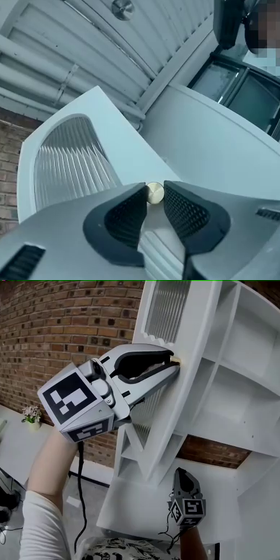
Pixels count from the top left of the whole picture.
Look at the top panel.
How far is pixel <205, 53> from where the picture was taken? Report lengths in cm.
123.9 centimetres

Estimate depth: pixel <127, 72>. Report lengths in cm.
124.8 centimetres

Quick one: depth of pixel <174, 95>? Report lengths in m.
1.376 metres

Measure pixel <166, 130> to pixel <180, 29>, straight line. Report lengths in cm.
156.5 centimetres

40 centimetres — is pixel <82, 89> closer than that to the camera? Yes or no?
no

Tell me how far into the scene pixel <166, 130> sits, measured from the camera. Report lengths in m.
1.376 metres

